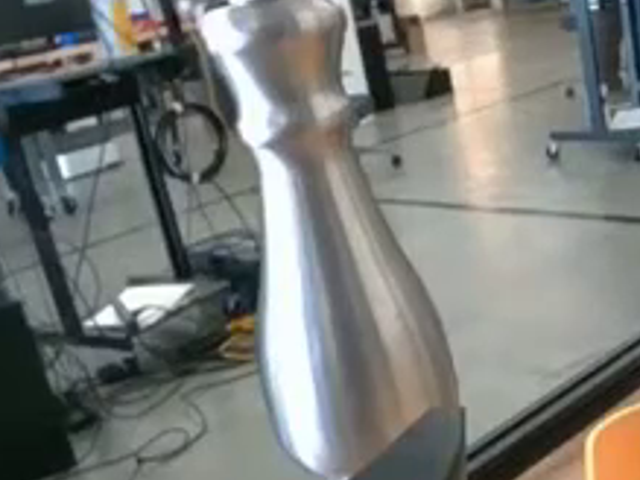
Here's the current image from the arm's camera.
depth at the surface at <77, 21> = 9.6 ft
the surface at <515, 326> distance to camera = 8.7 ft
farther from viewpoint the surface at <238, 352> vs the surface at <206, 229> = the surface at <206, 229>
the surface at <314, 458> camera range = 0.9 ft
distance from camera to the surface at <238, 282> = 11.4 ft
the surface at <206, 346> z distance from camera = 10.9 ft
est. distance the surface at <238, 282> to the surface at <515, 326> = 3.9 ft
